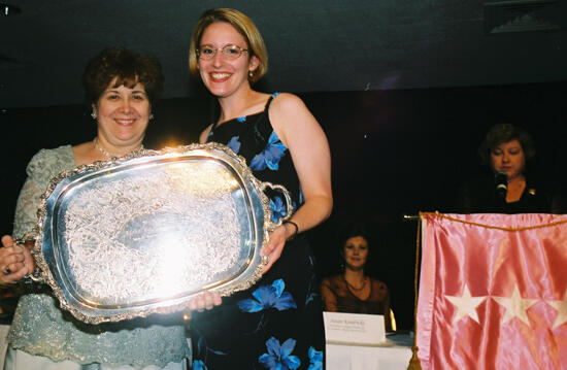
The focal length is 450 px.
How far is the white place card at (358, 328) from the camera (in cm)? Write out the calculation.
Edges: (324, 326), (385, 330)
Real size parallel to the image plane ~ 27.6 cm
Apparent size = sqrt((385 - 324)**2 + (330 - 326)**2) = 61 px
Depth = focal length * real size / apparent size = 450 * 27.6 / 61 = 203.6 cm
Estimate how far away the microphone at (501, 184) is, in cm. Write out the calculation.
Edges: (500, 172), (502, 199)
Real size parallel to the image plane ~ 17.9 cm
Apparent size = sqrt((502 - 500)**2 + (199 - 172)**2) = 27 px
Depth = focal length * real size / apparent size = 450 * 17.9 / 27 = 298.3 cm
